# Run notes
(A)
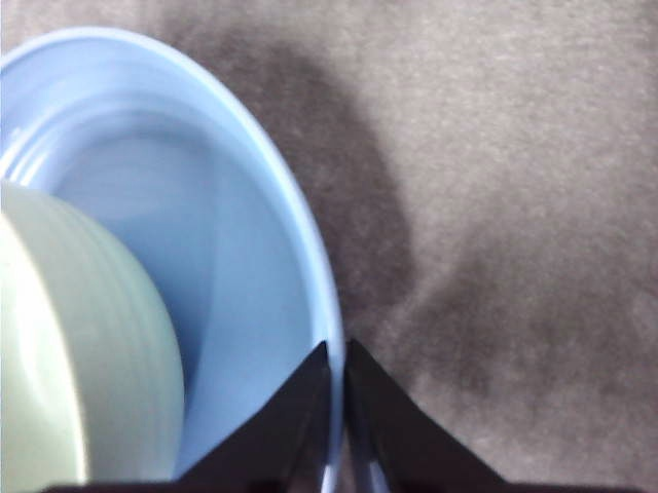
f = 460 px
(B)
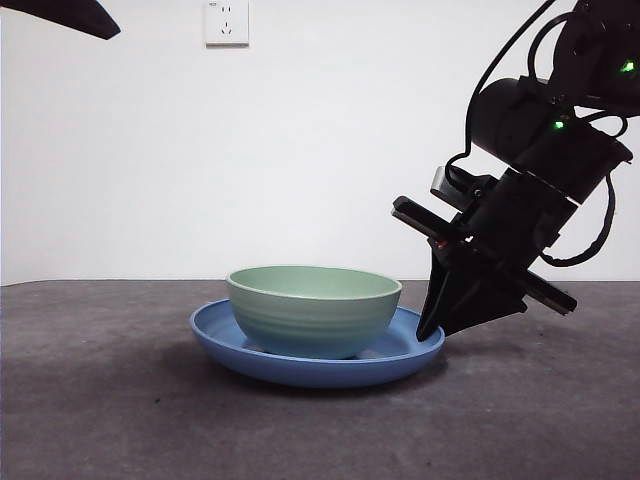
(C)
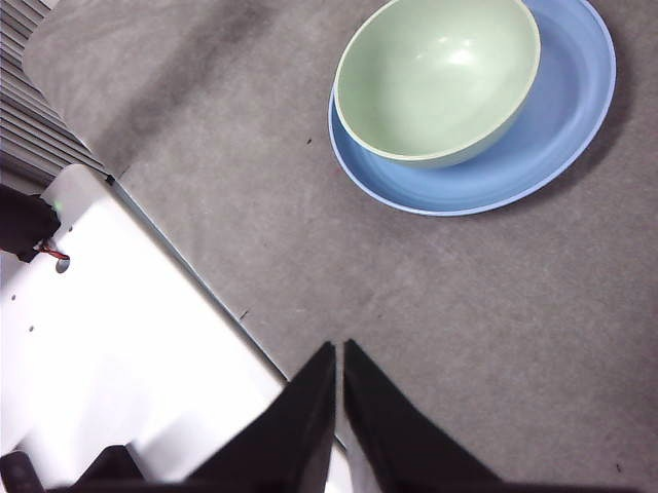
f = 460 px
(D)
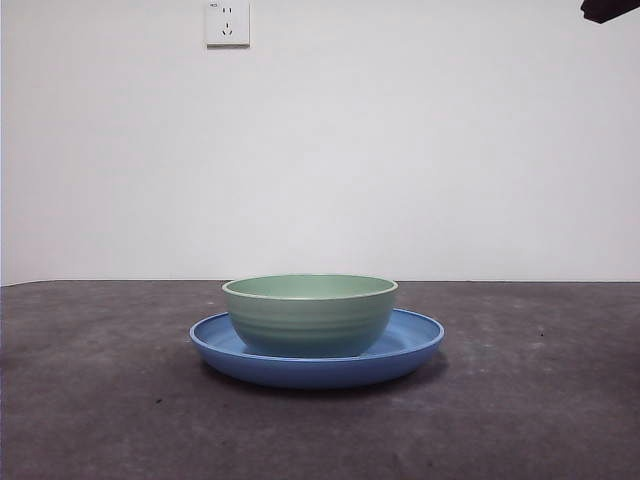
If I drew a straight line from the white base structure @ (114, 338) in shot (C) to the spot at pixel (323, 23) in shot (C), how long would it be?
Somewhere around 14 inches.
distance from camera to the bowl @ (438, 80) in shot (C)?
Maybe 15 inches.
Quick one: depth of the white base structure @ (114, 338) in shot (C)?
Approximately 16 inches.
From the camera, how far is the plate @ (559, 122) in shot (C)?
Approximately 12 inches.
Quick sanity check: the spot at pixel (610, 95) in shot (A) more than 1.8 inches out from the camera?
Yes
